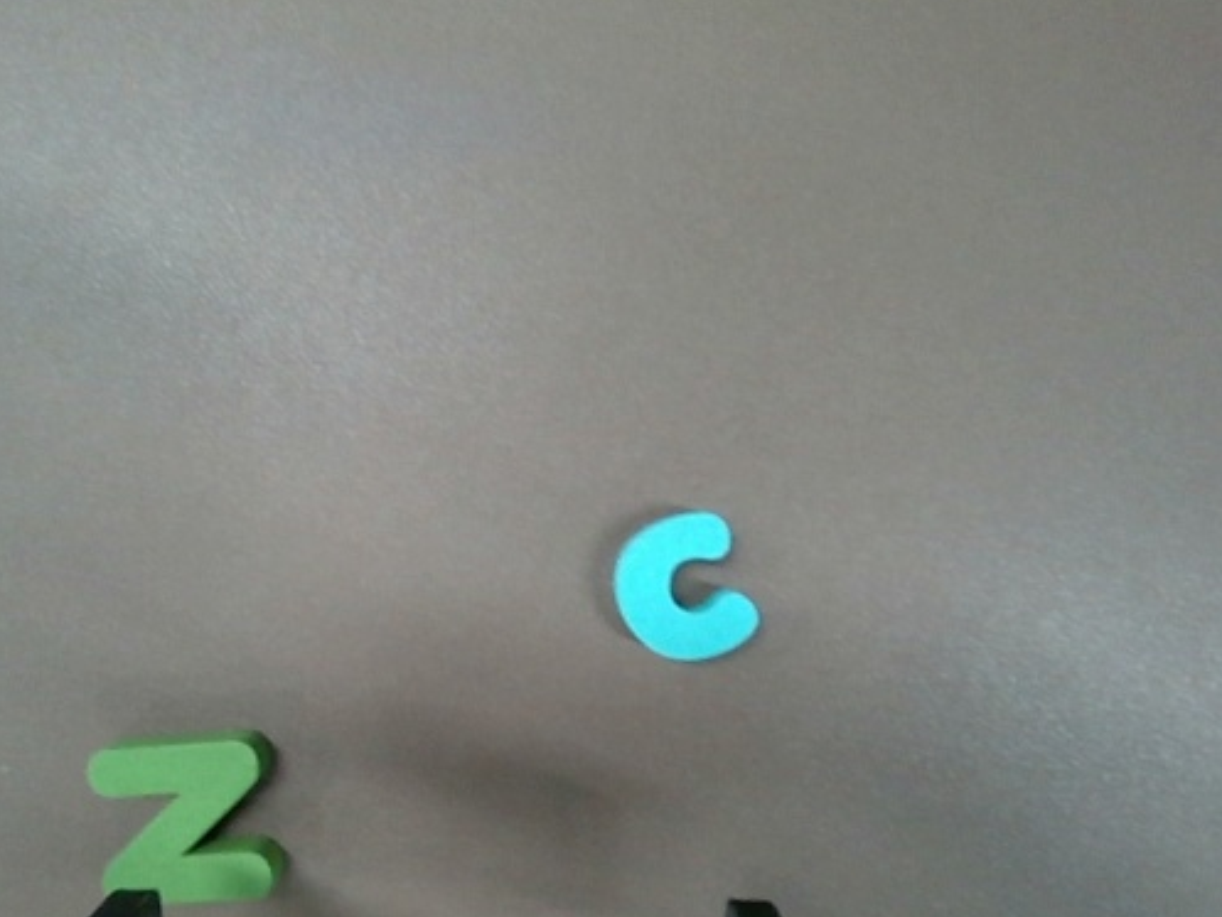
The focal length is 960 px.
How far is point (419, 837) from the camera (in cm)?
17.6
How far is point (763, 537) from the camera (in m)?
0.17
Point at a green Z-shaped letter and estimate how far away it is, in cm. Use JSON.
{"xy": [210, 770], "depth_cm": 17.0}
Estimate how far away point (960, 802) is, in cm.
17.1
